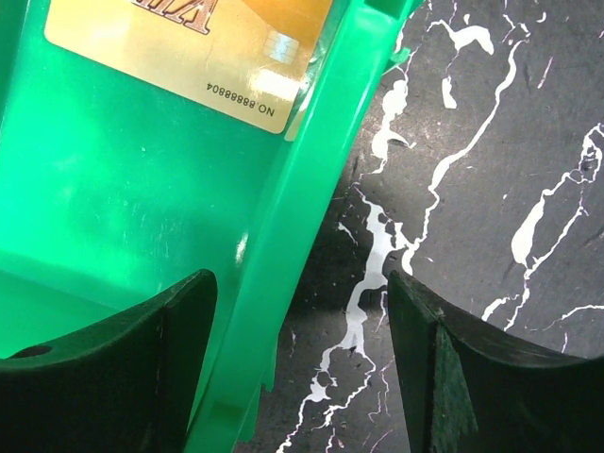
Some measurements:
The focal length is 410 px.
**Is pixel column 534, row 389 more distant from the camera than 2 centimetres?**
yes

**Work out how far pixel column 323, row 332 is from the camera's viewpoint. (in cm) Leave out the unit.**
17.0

**I want to know how far pixel column 402, row 205 is from the camera. (in cm) Leave out the unit.**
15.7

**what is distance of pixel column 573, row 291 to the camera
(in cm) Leave out the unit.**
16.4

**What is the distance between the camera and pixel column 142, row 277, in cm? Leave out the unit.**
16.6

**Which is at a greater distance from the camera, pixel column 284, row 283 or pixel column 124, row 294?**
pixel column 124, row 294

**Based on this photo, what's the distance between pixel column 534, row 389 and pixel column 124, row 294, in cm? Leave out the unit.**
15.6

